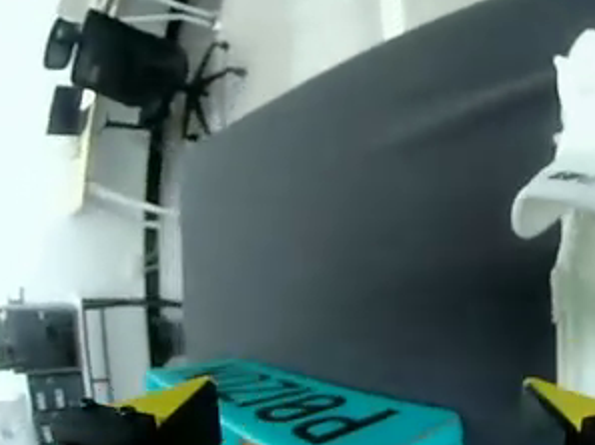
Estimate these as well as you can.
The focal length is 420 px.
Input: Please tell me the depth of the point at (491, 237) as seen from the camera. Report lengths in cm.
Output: 32.5 cm.
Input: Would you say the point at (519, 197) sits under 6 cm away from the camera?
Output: No.
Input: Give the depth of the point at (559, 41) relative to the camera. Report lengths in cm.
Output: 27.7 cm.
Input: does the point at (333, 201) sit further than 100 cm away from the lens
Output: No.
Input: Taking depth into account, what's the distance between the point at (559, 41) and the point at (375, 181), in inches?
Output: 9.1 in.
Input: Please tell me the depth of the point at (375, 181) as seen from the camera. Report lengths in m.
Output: 0.434 m.
